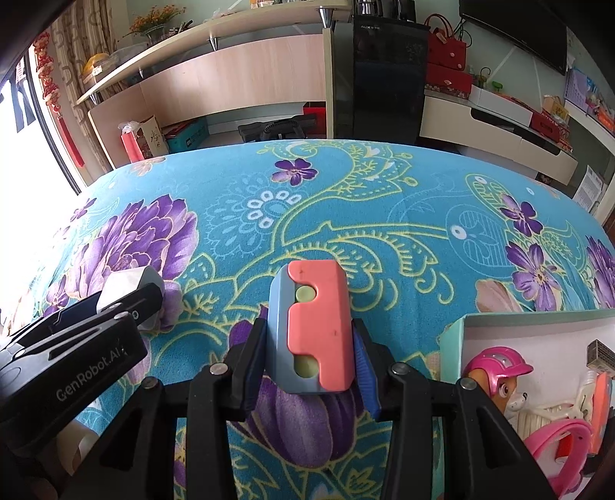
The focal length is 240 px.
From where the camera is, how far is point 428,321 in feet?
0.415

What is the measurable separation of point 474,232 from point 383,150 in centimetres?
13.6

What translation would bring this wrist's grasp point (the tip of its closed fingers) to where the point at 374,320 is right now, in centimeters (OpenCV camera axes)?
(3.9, -0.4, 0.2)

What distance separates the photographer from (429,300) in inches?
5.28

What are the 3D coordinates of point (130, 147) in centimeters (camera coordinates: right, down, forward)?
(-96.0, -64.2, 89.9)

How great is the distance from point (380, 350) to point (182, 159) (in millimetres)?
342

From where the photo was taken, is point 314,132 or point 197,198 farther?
point 314,132

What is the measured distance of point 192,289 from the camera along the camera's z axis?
0.499 feet

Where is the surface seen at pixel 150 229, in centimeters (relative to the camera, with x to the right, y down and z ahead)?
(-15.7, -3.6, 19.7)

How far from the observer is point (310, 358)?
100mm

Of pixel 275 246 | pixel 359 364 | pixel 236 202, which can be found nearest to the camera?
pixel 359 364

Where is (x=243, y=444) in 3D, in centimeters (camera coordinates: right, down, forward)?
(-3.3, 9.4, 9.4)

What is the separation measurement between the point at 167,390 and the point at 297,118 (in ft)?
4.115

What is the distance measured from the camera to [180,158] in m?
0.284

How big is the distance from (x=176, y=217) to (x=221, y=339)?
13.8 cm

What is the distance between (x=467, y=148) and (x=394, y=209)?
1.319 meters

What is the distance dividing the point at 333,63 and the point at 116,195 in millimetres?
758

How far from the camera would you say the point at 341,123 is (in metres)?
1.122

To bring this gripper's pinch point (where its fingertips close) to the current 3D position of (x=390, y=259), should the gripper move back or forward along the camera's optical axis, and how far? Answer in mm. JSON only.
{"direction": "forward", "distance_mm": 24}

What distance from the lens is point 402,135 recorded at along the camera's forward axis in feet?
3.156

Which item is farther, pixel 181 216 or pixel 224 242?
pixel 181 216

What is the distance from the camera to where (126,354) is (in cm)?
6.9

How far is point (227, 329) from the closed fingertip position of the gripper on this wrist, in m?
0.050

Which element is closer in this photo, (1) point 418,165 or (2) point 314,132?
(1) point 418,165

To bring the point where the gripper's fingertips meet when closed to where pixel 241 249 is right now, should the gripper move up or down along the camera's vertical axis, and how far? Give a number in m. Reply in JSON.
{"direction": "up", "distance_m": 0.047}

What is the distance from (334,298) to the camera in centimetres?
11.5

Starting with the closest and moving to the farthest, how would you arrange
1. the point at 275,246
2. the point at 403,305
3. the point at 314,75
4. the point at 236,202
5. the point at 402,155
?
the point at 403,305, the point at 275,246, the point at 236,202, the point at 402,155, the point at 314,75
